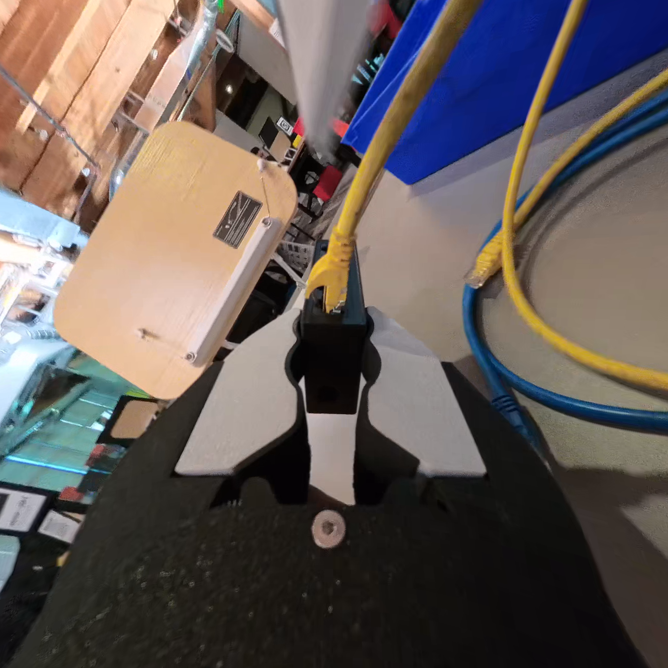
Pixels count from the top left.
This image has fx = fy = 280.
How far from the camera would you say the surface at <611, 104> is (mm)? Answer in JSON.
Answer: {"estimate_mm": 174}
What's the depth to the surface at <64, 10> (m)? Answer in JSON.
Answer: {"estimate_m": 2.745}
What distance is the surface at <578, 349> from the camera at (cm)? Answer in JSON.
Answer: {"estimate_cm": 12.3}
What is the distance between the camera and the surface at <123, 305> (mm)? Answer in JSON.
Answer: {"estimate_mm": 376}
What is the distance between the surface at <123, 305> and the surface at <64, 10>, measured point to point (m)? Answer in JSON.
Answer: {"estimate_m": 4.579}
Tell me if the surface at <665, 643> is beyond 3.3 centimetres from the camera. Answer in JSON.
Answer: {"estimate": true}
